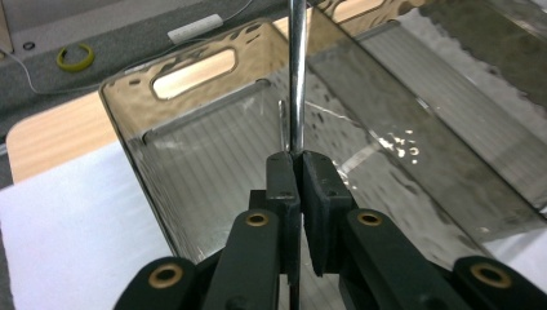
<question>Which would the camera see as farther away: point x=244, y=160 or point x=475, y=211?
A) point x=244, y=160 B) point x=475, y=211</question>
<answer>A)</answer>
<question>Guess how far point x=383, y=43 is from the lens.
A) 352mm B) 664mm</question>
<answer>A)</answer>
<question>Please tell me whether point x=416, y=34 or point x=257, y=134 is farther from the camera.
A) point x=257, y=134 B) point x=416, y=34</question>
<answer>B)</answer>
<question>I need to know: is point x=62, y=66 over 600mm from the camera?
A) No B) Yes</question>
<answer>B)</answer>
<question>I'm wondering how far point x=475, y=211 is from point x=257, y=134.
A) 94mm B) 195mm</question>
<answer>B)</answer>
